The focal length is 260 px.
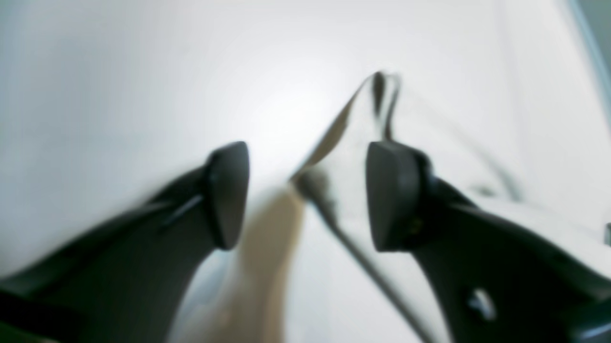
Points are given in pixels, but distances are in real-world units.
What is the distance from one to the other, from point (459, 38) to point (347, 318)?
0.875 ft

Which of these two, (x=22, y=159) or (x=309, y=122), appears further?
(x=309, y=122)

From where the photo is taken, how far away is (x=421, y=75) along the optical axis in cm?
22.0

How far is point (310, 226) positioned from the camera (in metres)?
0.163

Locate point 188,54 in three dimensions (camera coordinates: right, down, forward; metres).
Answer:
(-0.069, -0.068, 0.146)

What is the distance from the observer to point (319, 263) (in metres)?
0.163

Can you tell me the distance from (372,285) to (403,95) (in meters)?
0.146

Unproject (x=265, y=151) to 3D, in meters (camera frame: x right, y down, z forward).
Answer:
(-0.027, -0.014, 0.158)

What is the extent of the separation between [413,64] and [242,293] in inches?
8.47

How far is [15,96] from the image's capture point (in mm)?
112

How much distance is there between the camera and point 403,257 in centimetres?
19.0

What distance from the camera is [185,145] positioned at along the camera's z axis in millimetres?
140

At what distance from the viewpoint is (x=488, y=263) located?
0.060 m

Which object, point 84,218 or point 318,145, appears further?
point 318,145

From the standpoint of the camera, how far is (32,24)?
4.57 inches

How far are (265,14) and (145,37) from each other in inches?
2.86

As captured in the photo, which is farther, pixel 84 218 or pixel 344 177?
pixel 344 177

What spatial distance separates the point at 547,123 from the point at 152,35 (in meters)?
0.398

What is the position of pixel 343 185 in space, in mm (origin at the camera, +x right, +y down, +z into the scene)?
(22, 7, 177)

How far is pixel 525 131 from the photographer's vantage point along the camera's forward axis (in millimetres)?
278

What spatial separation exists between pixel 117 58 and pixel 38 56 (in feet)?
0.101
